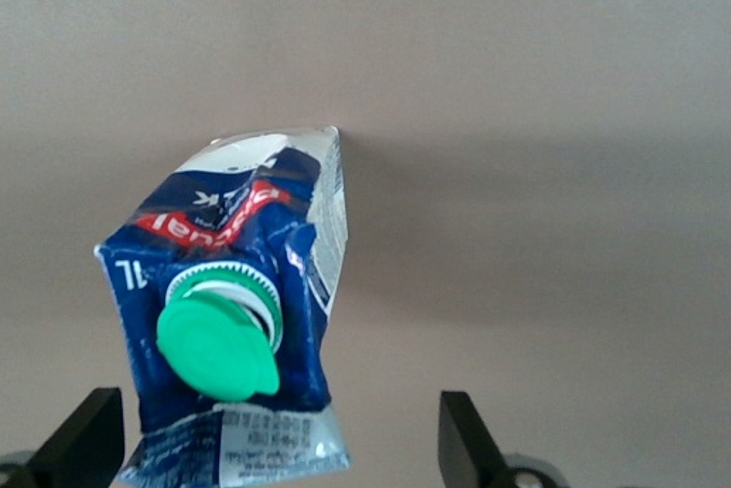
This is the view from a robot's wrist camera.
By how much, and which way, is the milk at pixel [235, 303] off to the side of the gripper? Left 1.0 cm.
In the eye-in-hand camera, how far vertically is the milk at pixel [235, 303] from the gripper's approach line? Up 4.0 cm.
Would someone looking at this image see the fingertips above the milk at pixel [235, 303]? No.
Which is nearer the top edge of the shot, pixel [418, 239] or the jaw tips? Pixel [418, 239].
